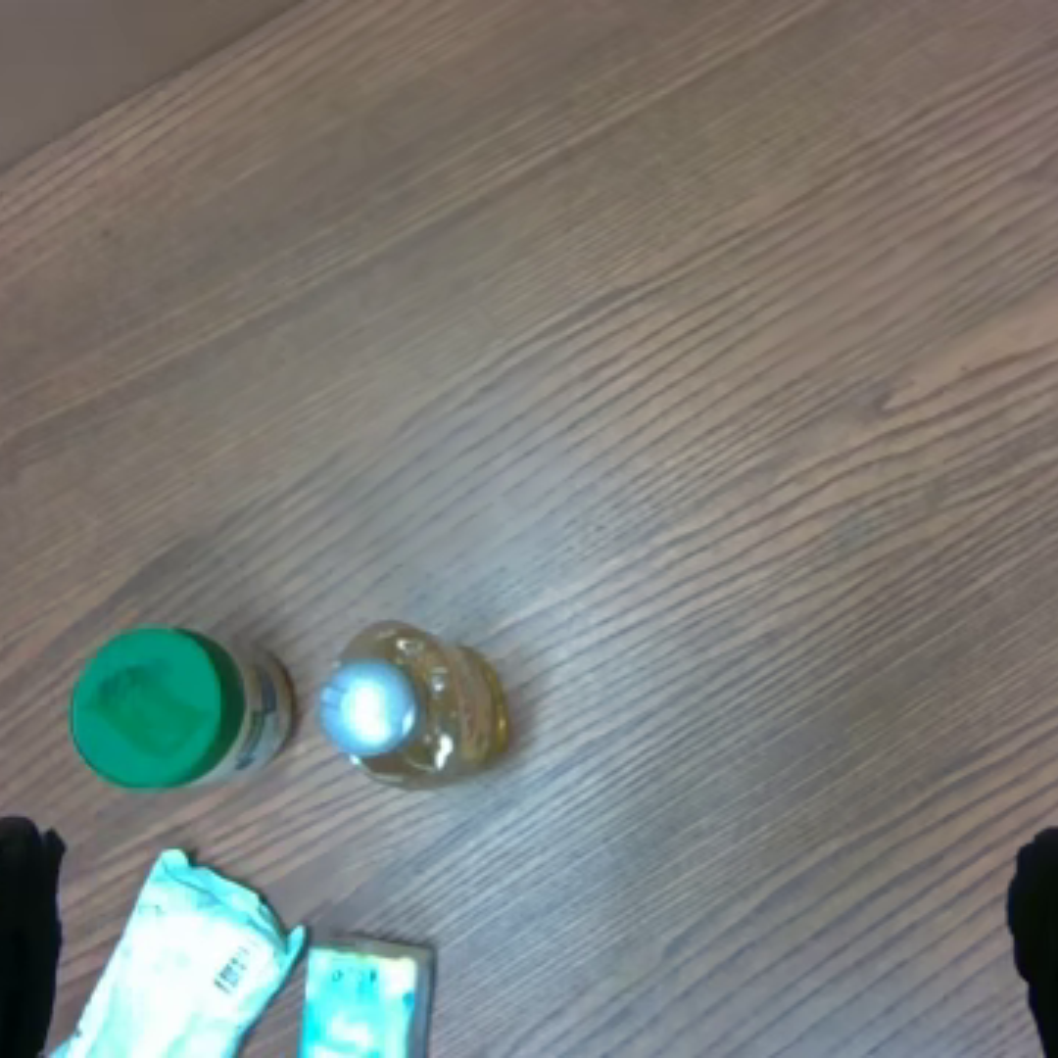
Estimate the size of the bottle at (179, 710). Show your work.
True span ≈ 9.7 cm
Edges: (71, 697), (290, 725)
Apparent span = √((290 - 71)² + (725 - 697)²) = 221 px
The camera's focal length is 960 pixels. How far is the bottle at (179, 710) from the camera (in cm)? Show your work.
Distance = focal length · true span / apparent span = 960 · 9.7 / 221 = 42.1 cm
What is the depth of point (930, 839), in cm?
43.3
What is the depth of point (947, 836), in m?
0.432
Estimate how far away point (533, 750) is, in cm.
45.4
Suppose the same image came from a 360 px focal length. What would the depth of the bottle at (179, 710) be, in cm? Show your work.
Distance = focal length · true span / apparent span = 360 · 9.7 / 221 = 15.8 cm
